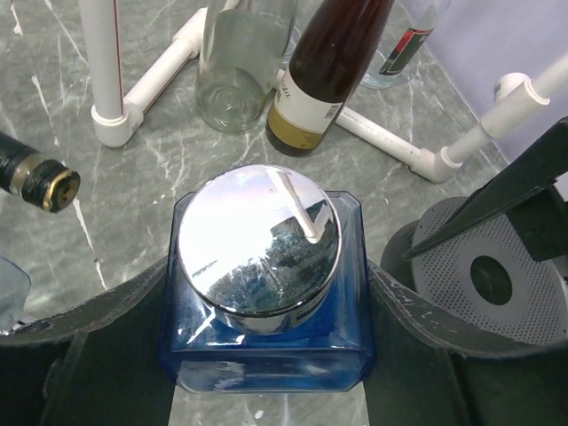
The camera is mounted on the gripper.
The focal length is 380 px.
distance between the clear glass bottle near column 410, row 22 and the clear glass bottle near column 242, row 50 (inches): 9.6
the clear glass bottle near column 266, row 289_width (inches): 2.3
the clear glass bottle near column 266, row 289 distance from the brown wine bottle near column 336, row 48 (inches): 12.0
